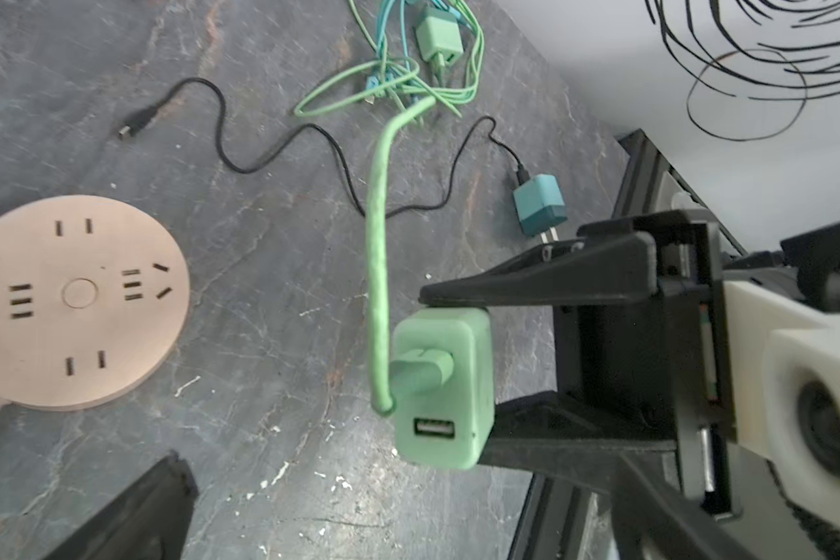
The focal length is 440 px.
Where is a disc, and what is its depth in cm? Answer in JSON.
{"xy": [64, 298], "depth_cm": 21.6}
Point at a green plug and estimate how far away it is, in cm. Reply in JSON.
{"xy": [443, 340], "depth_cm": 12.7}
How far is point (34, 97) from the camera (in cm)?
26.5
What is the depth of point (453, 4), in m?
0.480
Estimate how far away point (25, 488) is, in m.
0.208
